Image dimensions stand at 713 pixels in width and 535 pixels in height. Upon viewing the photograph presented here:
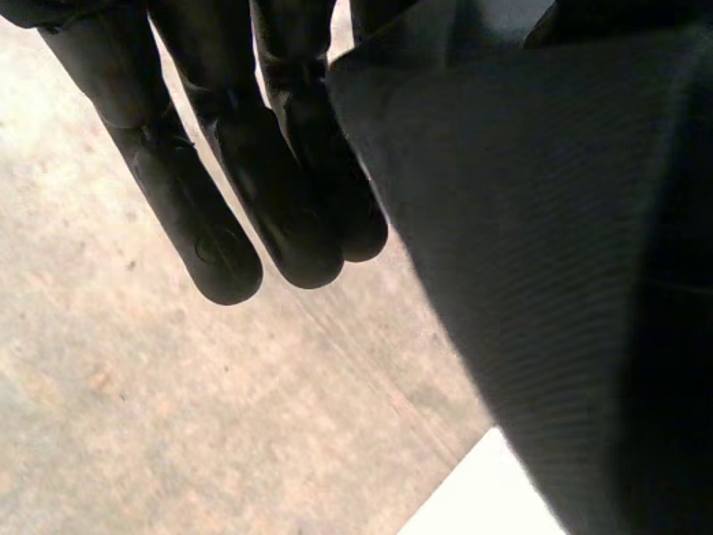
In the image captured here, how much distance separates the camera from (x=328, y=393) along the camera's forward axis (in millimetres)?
700

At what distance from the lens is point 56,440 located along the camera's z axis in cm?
61.1

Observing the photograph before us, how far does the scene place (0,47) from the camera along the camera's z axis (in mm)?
661

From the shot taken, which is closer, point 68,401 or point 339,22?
point 68,401

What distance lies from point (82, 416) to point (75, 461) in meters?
0.051

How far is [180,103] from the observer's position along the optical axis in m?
0.709

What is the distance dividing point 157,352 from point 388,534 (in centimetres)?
38.1

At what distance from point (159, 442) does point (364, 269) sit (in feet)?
1.110

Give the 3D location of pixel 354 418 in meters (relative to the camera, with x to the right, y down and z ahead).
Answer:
(-0.003, 0.201, 0.704)

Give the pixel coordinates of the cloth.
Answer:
(613, 303)

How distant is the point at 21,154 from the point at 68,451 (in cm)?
35.4

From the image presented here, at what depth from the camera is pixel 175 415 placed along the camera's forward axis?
648 mm

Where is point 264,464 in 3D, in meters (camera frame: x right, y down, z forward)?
(-0.116, 0.249, 0.665)

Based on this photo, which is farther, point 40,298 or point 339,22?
point 339,22

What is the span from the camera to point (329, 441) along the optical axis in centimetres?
69.1

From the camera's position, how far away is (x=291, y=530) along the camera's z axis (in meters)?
0.662

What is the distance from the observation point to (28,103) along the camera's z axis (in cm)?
66.0
